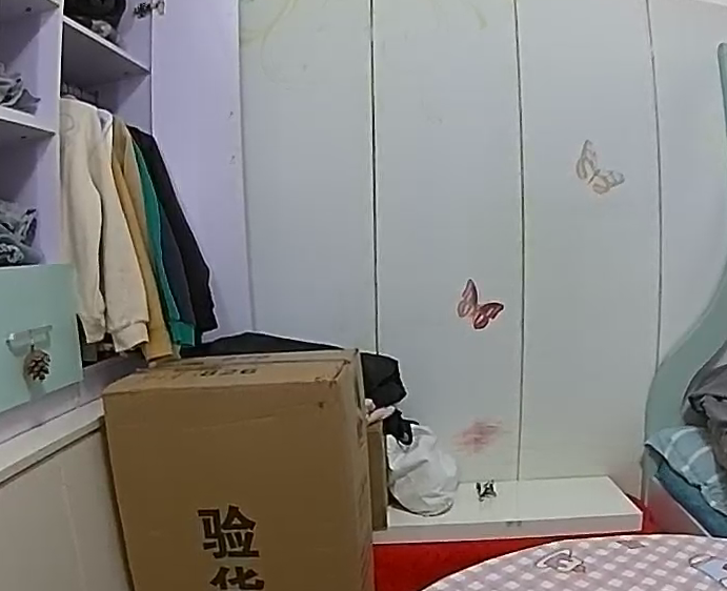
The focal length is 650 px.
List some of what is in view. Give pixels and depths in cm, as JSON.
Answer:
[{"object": "tall box", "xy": [251, 547], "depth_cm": 108.3}]

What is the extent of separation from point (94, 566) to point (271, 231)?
102.5cm

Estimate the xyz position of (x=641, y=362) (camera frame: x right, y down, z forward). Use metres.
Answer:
(0.788, 0.166, 1.721)

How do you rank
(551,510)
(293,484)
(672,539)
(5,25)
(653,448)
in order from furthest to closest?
(653,448), (551,510), (5,25), (293,484), (672,539)

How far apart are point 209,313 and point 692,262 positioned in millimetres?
1321

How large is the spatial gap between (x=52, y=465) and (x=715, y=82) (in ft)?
6.357

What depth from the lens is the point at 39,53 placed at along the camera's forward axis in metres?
1.204

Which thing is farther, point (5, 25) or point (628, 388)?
point (628, 388)

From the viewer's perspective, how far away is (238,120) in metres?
1.707

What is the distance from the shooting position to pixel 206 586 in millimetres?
1093

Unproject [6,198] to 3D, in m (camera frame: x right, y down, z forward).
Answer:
(-0.741, -0.237, 1.214)

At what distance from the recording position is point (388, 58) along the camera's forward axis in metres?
1.734

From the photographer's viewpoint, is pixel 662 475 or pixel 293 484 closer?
pixel 293 484

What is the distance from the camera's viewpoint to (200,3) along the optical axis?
5.521ft

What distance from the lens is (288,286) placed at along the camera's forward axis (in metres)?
1.782

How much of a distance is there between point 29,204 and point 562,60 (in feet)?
4.603

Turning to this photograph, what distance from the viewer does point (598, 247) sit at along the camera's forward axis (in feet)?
5.632

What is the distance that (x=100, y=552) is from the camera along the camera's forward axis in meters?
1.048
